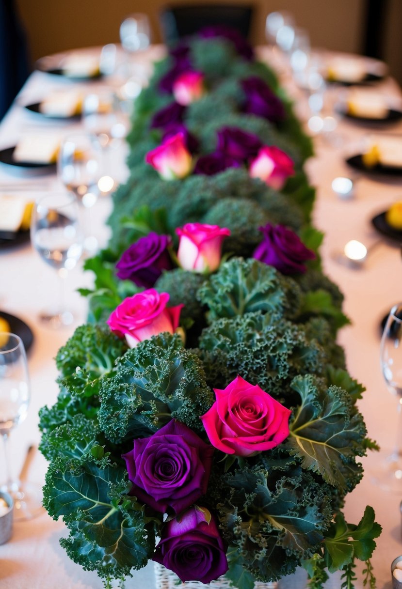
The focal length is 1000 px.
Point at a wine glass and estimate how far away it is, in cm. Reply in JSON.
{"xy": [57, 245], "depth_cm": 152.4}
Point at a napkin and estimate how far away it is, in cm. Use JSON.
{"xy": [37, 148], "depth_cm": 221.5}
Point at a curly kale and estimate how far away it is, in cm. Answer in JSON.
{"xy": [259, 352], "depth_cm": 119.6}
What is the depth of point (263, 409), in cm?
109.0
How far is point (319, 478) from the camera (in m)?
1.11
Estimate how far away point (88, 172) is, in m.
1.84
